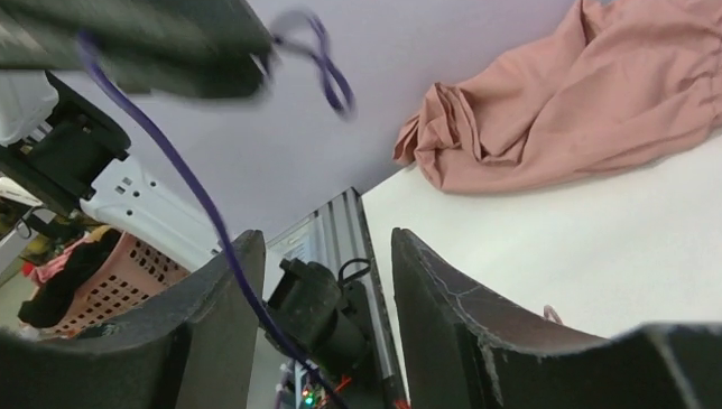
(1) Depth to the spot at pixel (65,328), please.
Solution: 80.1cm from the camera.
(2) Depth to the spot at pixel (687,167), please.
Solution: 47.2cm from the camera.
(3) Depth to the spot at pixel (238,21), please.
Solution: 8.4cm from the camera.
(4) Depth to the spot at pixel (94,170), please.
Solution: 42.0cm from the camera.
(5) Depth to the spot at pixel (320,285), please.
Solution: 47.9cm from the camera.
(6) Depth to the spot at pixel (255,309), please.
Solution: 12.1cm from the camera.
